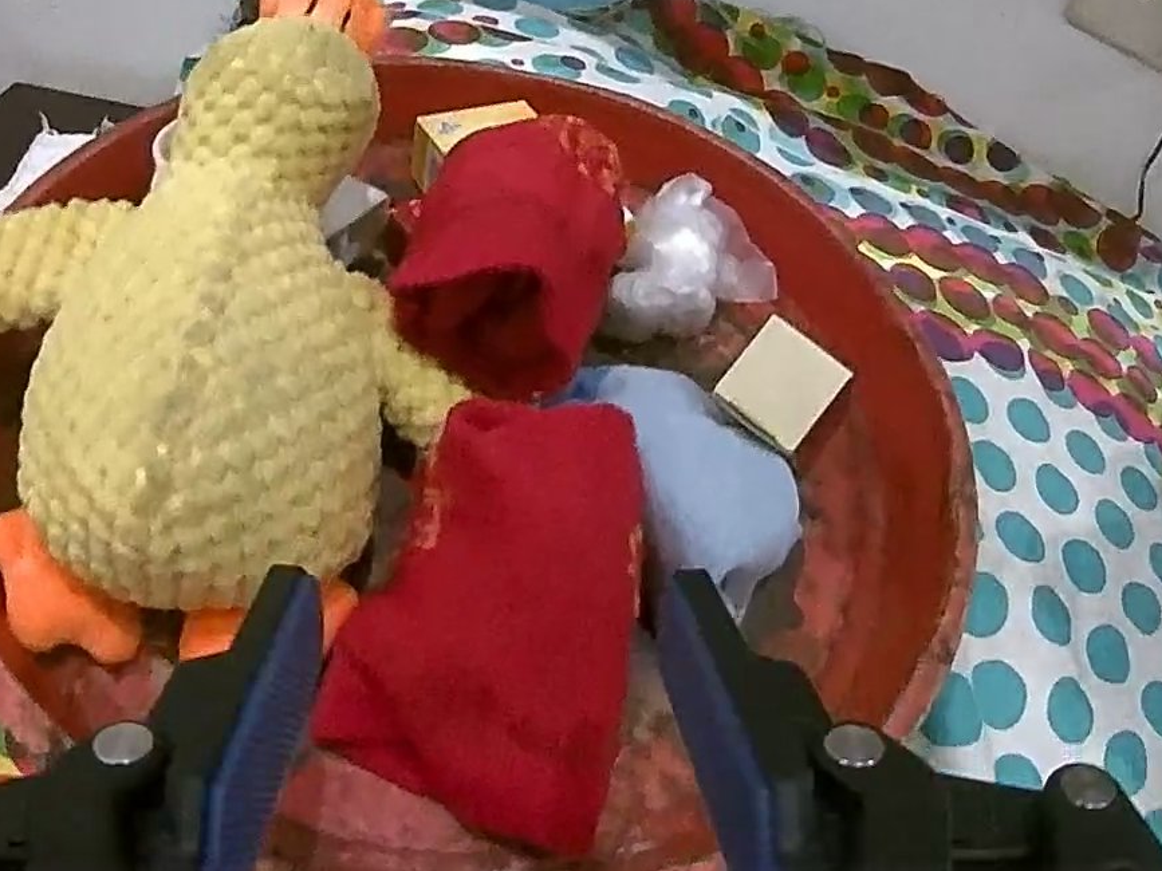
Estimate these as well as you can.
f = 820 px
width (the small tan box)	2.8 centimetres
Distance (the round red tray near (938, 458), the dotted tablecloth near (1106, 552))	11.3 centimetres
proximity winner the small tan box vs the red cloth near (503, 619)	the red cloth
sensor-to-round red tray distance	23.0 centimetres
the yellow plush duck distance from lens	16.7 centimetres
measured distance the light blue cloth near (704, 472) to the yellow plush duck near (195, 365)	12.6 centimetres
